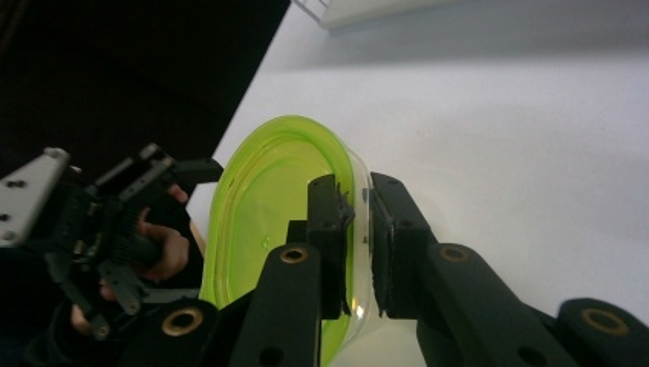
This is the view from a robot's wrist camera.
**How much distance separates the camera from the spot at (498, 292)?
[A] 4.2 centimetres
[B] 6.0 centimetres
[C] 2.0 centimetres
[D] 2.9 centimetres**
[B]

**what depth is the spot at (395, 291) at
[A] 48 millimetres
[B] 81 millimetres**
[B]

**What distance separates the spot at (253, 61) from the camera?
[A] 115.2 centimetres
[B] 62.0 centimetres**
[A]

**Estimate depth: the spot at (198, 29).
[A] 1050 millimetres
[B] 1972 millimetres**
[A]

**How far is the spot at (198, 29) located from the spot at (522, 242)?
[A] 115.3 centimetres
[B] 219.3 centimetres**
[A]

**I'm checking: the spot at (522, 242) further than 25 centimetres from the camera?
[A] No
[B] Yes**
[A]

